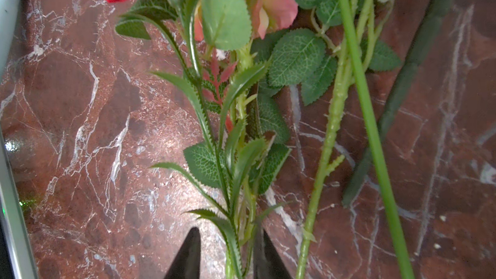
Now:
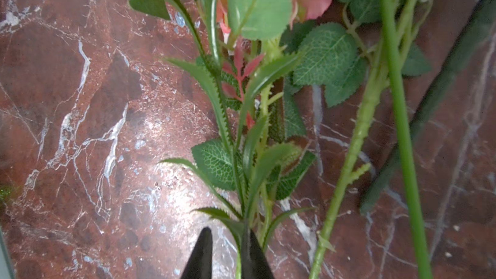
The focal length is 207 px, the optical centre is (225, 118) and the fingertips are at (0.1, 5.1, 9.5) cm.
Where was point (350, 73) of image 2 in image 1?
[323, 72]
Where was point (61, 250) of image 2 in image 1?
[75, 249]
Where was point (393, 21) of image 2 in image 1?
[352, 22]
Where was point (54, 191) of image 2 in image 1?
[70, 195]
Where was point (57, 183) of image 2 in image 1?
[72, 188]
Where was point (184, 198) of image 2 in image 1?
[179, 197]
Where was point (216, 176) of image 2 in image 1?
[205, 175]
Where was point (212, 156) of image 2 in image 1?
[202, 157]
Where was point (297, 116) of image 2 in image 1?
[277, 116]
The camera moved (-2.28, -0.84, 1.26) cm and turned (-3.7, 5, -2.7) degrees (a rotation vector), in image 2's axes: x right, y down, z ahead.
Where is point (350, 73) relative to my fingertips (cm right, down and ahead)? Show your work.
Match in image 1: (323, 72)
Lens distortion: small
Without the rotation = (323, 72) rotated by (3.7, -5, 2.7) degrees = (305, 64)
Shift in x = 305 − 350 = -45 px
Pixels from centre = 305 − 225 = 80 px
Depth = (focal length × move right − pixels from centre × move ahead) ÷ shift = (207 × (-2.28) − 80 × 1.26) ÷ (-45) = (-471.96 − 100.8) ÷ (-45) = -572.76 ÷ (-45) = 12.7 cm
Right of the camera ≈ 7.7 cm
Down from the camera ≈ -2.6 cm
Offset = (right, down, depth) − fingertips = (7.7, -2.6, 12.7) − (0.1, 5.1, 9.5) = (7.6, -7.7, 3.2) cm
Between the fingers? no
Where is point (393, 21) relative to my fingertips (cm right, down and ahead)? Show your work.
Match in image 1: (352, 22)
Lens distortion: small
Without the rotation = (352, 22) rotated by (3.7, -5, 2.7) degrees = (336, 16)
Shift in x = 336 − 393 = -57 px
Pixels from centre = 336 − 225 = 111 px
Depth = (focal length × move right − pixels from centre × move ahead) ÷ shift = (207 × (-2.28) − 111 × 1.26) ÷ (-57) = (-471.96 − 139.86) ÷ (-57) = -611.82 ÷ (-57) = 10.7 cm
Right of the camera ≈ 8.8 cm
Down from the camera ≈ -4.7 cm
Offset = (right, down, depth) − fingertips = (8.8, -4.7, 10.7) − (0.1, 5.1, 9.5) = (8.7, -9.8, 1.2) cm
Between the fingers? no
